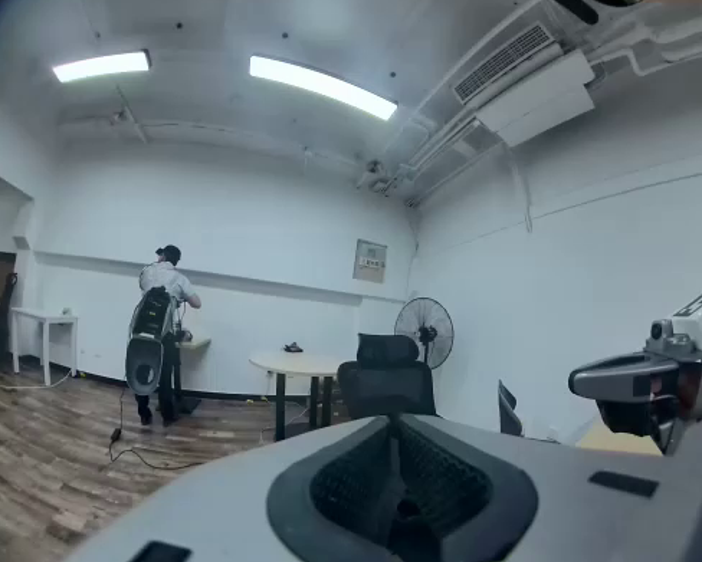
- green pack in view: No.
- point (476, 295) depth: 6.4 ft.
